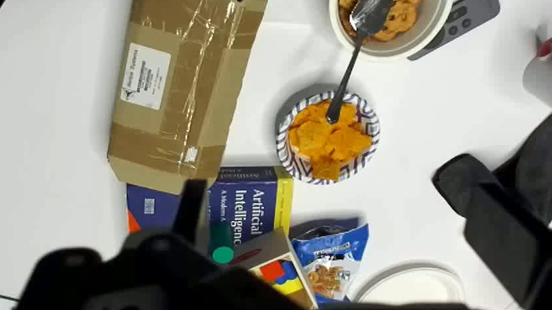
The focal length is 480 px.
Could you estimate how far the spot at pixel (x=402, y=155) is from the camera, in cm?
Close to 77.7 cm.
How far back from the lens is the white bowl at (x=432, y=14), in cm?
Maybe 61.6 cm.
Please tell me the depth of the spot at pixel (x=141, y=89) as seen from the camera. [cm]
It's about 59.4 cm away.
For this image, is the spot at pixel (x=145, y=222) less than 50 cm away from the camera? (yes/no)
no
How far does the spot at pixel (x=515, y=0) lie from the point of view of this shot, in cm?
67.7 cm from the camera.
what depth is the spot at pixel (x=18, y=101) at
[cm]
The depth is 62.5 cm.
